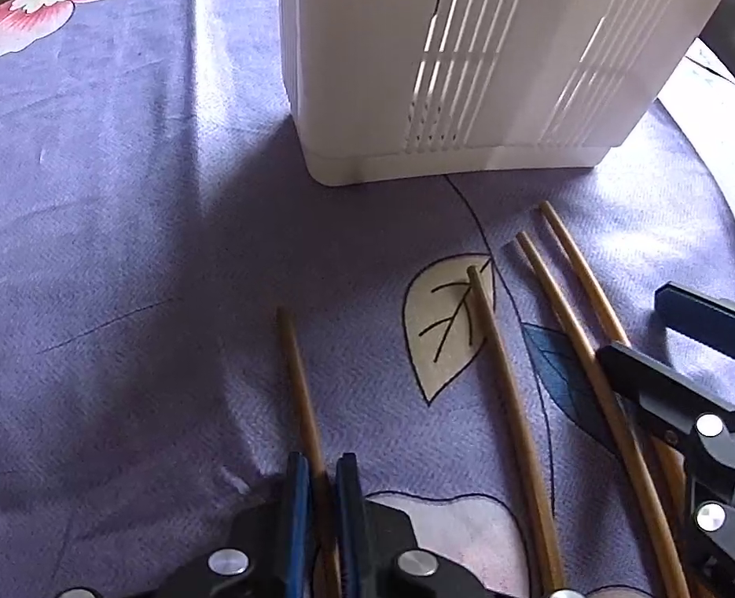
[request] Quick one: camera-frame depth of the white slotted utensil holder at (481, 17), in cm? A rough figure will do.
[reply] Roughly 11 cm.
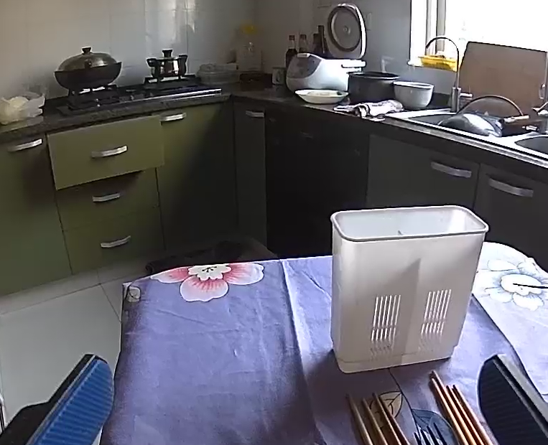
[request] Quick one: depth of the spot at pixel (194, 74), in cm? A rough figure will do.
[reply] Roughly 242 cm.
